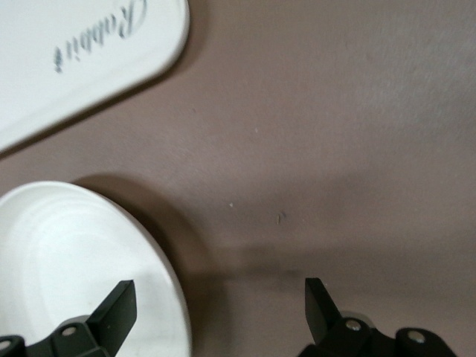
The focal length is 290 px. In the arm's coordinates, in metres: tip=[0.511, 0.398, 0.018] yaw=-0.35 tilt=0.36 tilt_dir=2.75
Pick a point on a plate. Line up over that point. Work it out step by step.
Plate: pixel (74, 275)
Spot straight below the gripper: (232, 271)
Error right in the image ≈ -0.130 m
Error up in the image ≈ -0.020 m
Image right, in the arm's axes = (cos(yaw), sin(yaw)) = (cos(-0.35), sin(-0.35)) = (0.939, -0.343)
Image up, in the arm's axes = (-sin(yaw), cos(yaw)) = (0.343, 0.939)
Move = error right × image right + error up × image up = -0.130 × (0.939, -0.343) + (-0.020) × (0.343, 0.939) = (-0.129, 0.026) m
Target = tip + move = (0.511, 0.398) + (-0.129, 0.026) = (0.382, 0.424) m
Distance to move = √((-0.129)² + 0.026²) = 0.132 m
Lined up before the move (within 0.02 m)? 0.132 ≥ 0.02, so no
